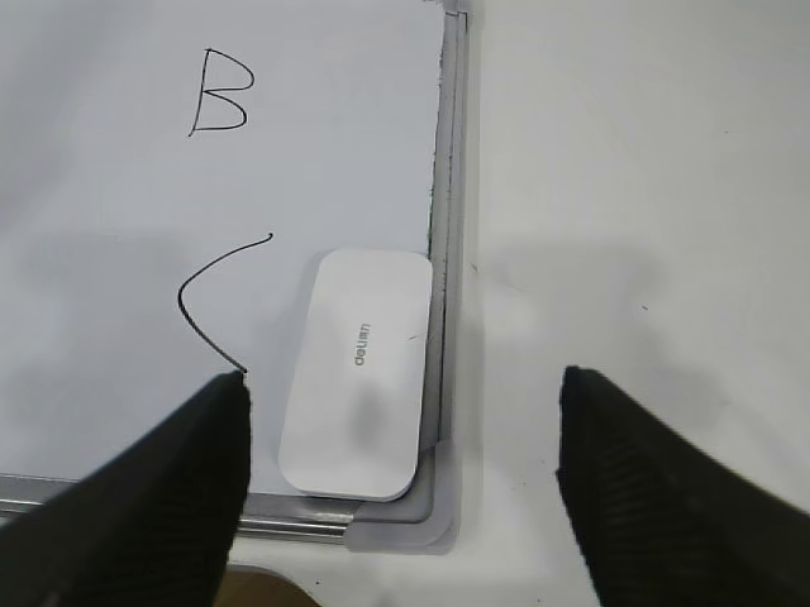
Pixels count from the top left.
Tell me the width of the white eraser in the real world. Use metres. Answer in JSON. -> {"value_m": 0.059}
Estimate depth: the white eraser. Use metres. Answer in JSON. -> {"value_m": 0.284}
